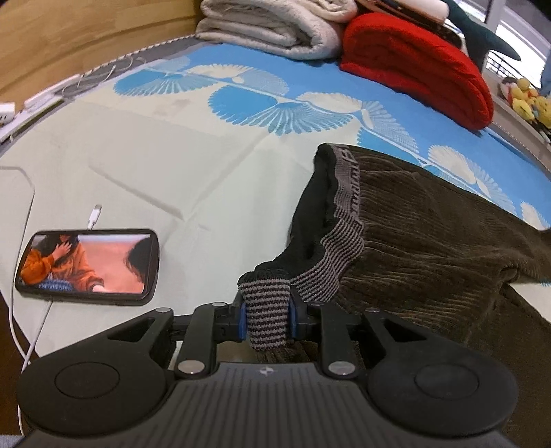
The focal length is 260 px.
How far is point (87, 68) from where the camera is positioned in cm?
53.0

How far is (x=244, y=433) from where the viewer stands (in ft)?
0.128

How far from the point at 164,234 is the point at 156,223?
0.066 feet

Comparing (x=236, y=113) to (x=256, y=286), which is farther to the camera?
(x=236, y=113)

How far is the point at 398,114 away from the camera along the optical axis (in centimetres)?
58.9

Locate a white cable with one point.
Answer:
(92, 215)

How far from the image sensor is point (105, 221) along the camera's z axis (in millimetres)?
275

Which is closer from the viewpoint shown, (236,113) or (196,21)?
(236,113)

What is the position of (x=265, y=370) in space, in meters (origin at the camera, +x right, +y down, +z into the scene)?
(-0.001, 0.037, 0.060)

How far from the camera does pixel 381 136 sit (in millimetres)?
486

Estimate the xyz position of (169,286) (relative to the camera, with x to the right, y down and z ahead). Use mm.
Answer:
(-100, 57, 241)

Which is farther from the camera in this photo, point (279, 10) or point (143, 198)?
point (279, 10)

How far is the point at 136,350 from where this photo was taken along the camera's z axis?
62 millimetres

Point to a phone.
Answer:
[87,265]

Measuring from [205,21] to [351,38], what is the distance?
0.608m

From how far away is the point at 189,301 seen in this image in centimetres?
23.5

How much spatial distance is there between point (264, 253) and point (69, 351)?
231 millimetres

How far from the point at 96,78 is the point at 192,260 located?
68.9cm

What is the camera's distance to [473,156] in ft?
1.809
